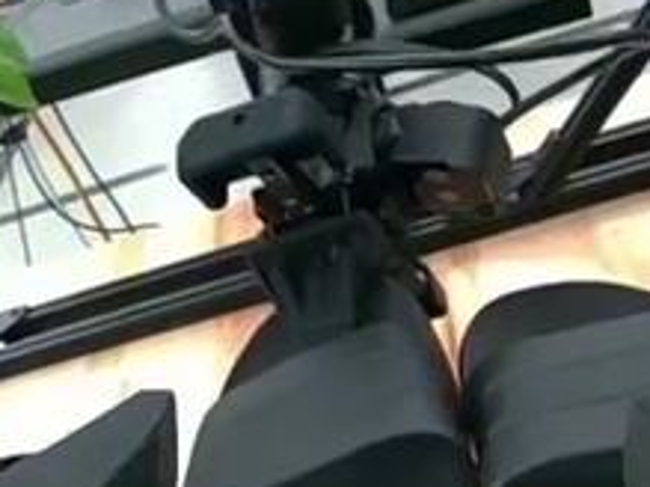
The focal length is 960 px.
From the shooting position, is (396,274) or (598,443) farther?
(396,274)

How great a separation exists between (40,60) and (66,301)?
32.4 centimetres

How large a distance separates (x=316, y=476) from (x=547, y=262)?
0.428m

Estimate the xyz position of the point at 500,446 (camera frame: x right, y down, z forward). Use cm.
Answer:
(5.8, 6.8, 31.9)

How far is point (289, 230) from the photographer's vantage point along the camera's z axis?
0.404m

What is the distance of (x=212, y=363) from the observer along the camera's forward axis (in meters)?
0.740

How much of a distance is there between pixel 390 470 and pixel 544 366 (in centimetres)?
7.2

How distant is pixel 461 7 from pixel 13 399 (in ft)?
1.894

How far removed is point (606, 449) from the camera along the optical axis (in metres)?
0.291

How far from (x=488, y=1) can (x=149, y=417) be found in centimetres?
94.2

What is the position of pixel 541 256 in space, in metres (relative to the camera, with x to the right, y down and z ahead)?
(0.160, 0.010, 0.715)

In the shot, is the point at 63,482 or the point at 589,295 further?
the point at 589,295

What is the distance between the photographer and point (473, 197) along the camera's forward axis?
43.2cm

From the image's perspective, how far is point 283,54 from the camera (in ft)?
1.376

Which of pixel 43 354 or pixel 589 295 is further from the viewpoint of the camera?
pixel 43 354

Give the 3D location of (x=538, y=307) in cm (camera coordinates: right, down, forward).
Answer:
(8.8, 2.6, 39.7)

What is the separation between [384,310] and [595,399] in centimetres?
11.2

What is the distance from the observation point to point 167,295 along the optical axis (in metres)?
0.830

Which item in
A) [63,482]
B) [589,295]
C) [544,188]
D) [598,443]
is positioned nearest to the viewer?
[63,482]

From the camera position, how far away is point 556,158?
0.728 m

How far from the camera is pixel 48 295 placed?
0.894m

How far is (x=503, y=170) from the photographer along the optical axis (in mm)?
435

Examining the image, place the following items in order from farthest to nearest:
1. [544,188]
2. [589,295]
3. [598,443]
[544,188], [589,295], [598,443]
